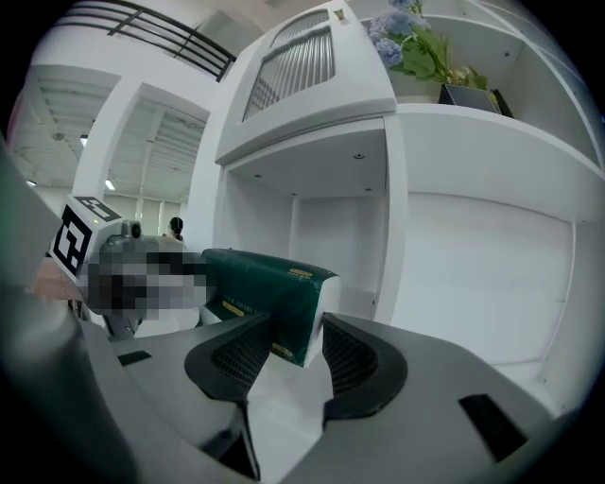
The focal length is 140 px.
- What's the depth of the pack at (x=269, y=288) in this frame? Say it as you would aloud.
- Ten centimetres
- Could you check which is nearer to the camera, the point at (x=179, y=209) or the point at (x=263, y=148)?
- The point at (x=263, y=148)
- How far back from the lens is the point at (x=224, y=175)? Say it as you would aloud.
- Twenty-four centimetres
- What's farther from the viewpoint: the point at (x=215, y=135) or the point at (x=306, y=129)?
- The point at (x=215, y=135)
- Quick one: the point at (x=363, y=207) or the point at (x=335, y=170), which is farther out from the camera?
- The point at (x=363, y=207)
- What distance is there between the pack at (x=269, y=288) and the point at (x=215, y=135)? Say it as you would aloud.
- One hundred thirty-three centimetres
